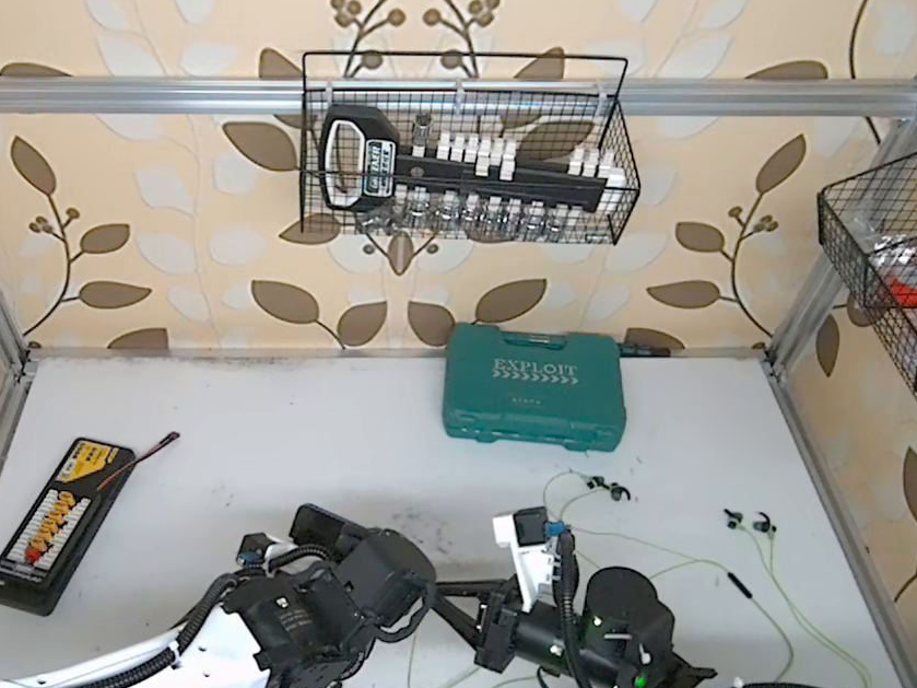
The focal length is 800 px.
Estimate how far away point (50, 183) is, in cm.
105.1
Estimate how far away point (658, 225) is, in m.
1.088
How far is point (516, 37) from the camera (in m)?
0.900
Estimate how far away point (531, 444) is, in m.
1.104
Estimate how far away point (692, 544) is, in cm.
102.5
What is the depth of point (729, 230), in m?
1.097
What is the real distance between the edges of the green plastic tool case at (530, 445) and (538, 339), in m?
0.179
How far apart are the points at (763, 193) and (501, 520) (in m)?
0.643
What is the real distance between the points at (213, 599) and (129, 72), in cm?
67.5
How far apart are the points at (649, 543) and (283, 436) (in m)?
0.508
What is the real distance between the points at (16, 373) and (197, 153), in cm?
47.7
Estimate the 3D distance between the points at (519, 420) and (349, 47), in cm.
51.3
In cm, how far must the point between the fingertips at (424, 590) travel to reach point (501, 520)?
11.6
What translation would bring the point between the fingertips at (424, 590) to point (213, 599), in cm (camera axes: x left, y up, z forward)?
16.8, 4.3, -25.8
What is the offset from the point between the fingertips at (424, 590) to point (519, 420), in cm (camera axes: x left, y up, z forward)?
-15.7, 17.5, 28.8
